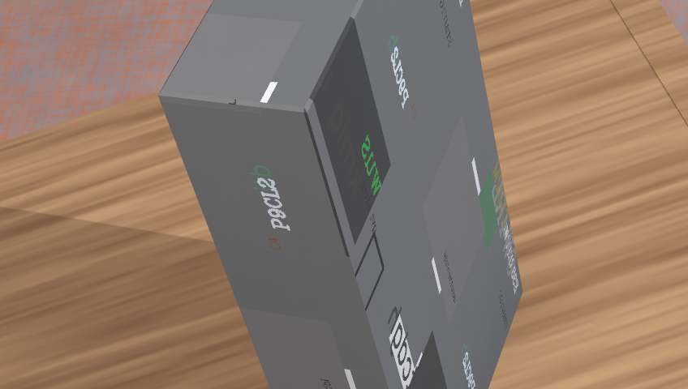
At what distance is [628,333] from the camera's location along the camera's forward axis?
0.511 m

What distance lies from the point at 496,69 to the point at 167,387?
173mm

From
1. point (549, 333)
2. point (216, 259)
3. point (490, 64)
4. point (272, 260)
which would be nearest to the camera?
point (272, 260)

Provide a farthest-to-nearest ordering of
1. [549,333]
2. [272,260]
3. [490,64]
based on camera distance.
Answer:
[490,64] → [549,333] → [272,260]

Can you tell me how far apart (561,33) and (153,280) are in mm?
177

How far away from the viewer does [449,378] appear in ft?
1.534

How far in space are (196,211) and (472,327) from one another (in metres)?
0.140

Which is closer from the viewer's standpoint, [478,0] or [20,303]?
[20,303]

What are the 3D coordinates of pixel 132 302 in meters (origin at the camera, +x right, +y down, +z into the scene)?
(-0.072, 0.037, 0.560)

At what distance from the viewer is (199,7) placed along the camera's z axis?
118.1 centimetres

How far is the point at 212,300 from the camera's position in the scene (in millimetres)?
554

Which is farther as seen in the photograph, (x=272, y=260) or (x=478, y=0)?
(x=478, y=0)

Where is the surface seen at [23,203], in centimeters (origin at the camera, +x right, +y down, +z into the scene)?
(-11.8, 0.3, 60.4)

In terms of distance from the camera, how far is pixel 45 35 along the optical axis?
1194mm

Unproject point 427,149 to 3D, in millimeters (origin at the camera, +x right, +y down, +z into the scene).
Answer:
(21, -12, 424)

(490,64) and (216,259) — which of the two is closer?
(216,259)

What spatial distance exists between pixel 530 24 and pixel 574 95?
1.70 inches

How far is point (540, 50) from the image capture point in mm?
606

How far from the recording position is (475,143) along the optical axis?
1.514 feet

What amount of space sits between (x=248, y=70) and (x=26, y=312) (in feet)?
0.771

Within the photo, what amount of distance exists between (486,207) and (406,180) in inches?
2.84

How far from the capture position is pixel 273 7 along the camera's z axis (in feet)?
1.225

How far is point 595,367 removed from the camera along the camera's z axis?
1.655ft
